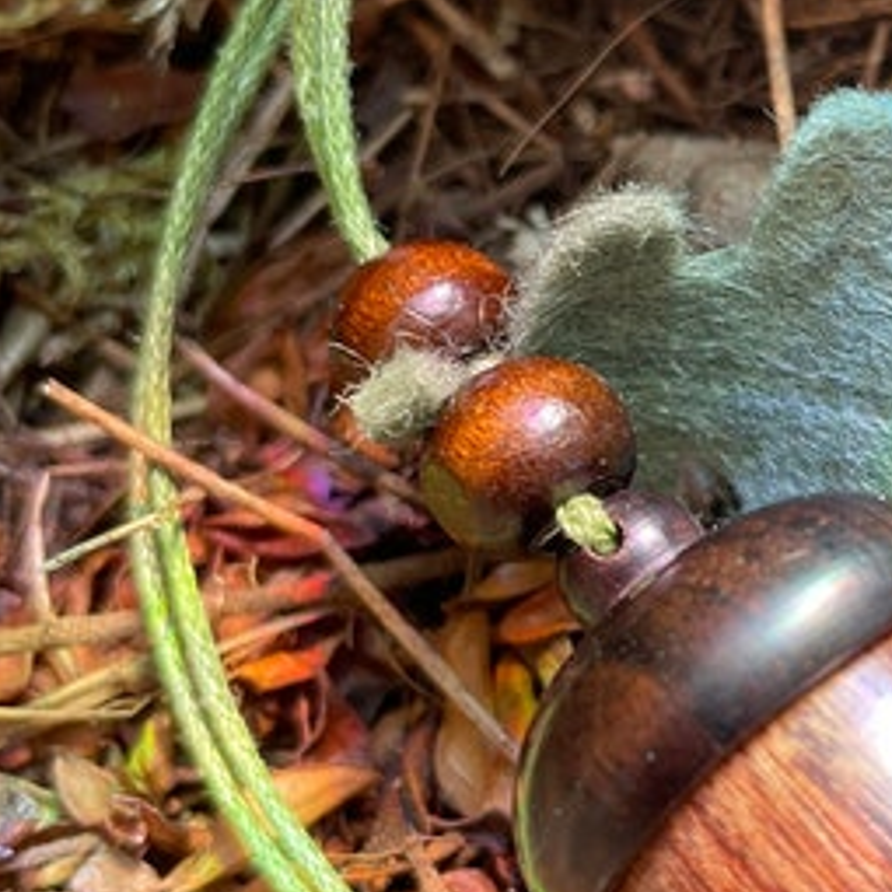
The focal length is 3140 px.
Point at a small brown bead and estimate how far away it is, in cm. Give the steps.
Pixel: (522, 449)
Opposite edges: (432, 508), (617, 393)
Apparent size = sqrt((617 - 432)^2 + (508 - 393)^2) = 218 px
True size ≈ 1.2 cm
Distance from the camera = focal length * true size / apparent size = 3140 * 1.2 / 218 = 17.3 cm
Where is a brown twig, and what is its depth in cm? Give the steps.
Pixel: (313, 543)
Opposite edges: (54, 379), (515, 739)
Apparent size = sqrt((515 - 54)^2 + (739 - 379)^2) = 585 px
True size ≈ 3.6 cm
Distance from the camera = focal length * true size / apparent size = 3140 * 3.6 / 585 = 19.3 cm
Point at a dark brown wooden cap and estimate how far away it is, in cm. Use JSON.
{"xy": [718, 673], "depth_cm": 16.4}
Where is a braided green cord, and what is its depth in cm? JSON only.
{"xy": [334, 134], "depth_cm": 18.9}
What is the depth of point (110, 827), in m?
0.190
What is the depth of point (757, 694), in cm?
16.4
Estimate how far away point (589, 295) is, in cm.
18.5
